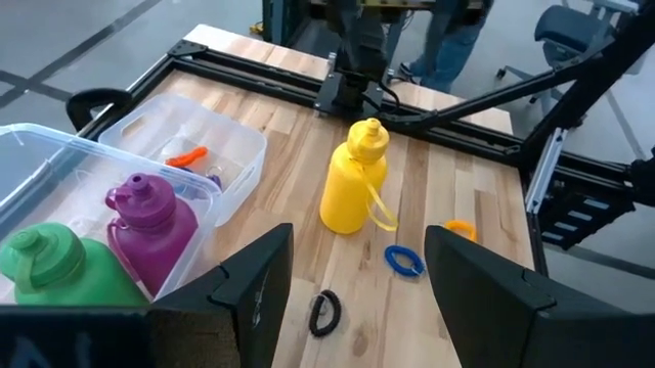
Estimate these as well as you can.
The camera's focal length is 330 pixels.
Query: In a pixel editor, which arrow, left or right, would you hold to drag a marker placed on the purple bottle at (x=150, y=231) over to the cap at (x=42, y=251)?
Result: left
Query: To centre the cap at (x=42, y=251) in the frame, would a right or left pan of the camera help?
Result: left
